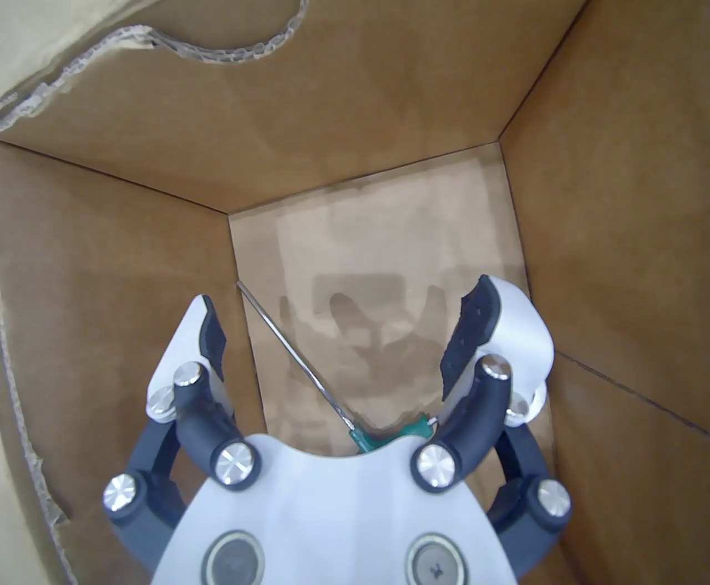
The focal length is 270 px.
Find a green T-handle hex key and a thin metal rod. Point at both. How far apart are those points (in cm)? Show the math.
Green T-handle hex key: pixel (366, 444), depth ≈ 19.5 cm
Thin metal rod: pixel (245, 291), depth ≈ 22.4 cm
Gap across the image ≈ 15.2 cm
Depth gap = 22.4 − 19.5 = 2.9 cm
Distance = √(gap across the image² + depth gap²) = √(15.2² + 2.9²) = 15.5 cm
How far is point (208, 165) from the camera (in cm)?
15.2
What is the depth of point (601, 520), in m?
0.119
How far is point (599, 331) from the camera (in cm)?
11.3
